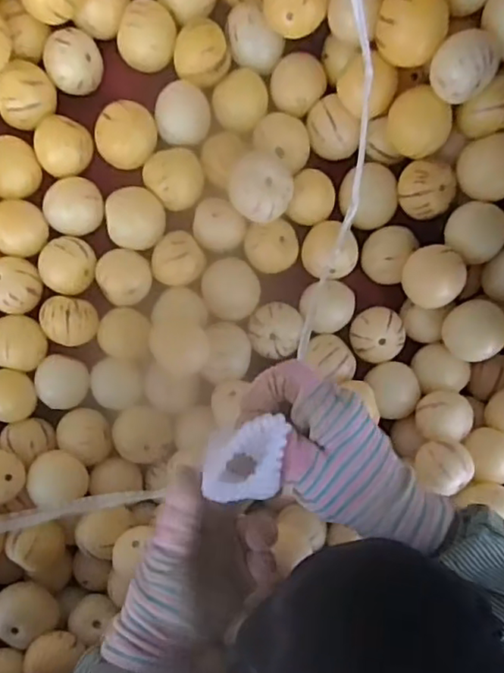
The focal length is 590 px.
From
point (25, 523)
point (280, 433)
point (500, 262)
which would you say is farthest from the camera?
point (500, 262)

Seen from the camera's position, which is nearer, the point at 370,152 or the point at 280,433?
the point at 280,433

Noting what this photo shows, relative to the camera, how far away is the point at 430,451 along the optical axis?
1.591 ft

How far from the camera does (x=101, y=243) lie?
21.17 inches

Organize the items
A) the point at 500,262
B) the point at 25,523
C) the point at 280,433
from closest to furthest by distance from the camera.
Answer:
the point at 280,433 → the point at 25,523 → the point at 500,262

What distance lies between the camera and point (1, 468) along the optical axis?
47.4cm

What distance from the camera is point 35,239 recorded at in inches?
20.77

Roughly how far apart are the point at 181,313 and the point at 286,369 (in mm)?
197

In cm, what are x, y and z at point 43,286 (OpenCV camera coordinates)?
(-18.5, -4.0, 53.1)

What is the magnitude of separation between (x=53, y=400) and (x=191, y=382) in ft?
0.426

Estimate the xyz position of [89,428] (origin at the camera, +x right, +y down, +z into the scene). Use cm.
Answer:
(-14.7, 8.5, 52.0)

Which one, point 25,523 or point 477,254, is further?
point 477,254

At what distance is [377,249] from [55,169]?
287 mm

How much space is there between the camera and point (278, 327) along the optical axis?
528 millimetres

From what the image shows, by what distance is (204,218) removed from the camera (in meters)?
0.537

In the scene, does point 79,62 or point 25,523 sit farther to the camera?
point 79,62

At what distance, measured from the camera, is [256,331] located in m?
0.533

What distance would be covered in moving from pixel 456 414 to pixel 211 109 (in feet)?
1.106

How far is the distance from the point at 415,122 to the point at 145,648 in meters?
0.441

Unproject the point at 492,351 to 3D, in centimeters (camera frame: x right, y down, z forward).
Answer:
(20.4, 1.6, 50.7)

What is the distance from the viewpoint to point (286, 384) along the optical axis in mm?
334

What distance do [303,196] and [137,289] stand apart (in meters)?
0.166

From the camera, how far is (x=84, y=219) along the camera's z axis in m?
0.534
